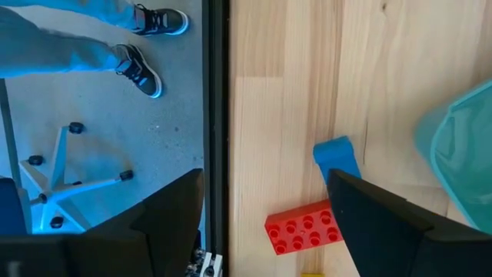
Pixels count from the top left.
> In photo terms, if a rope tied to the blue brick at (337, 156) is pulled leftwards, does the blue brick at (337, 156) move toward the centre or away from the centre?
toward the centre
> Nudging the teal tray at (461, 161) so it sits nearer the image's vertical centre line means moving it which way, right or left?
left
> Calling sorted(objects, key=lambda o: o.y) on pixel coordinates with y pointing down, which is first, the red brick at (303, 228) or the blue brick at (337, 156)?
the blue brick
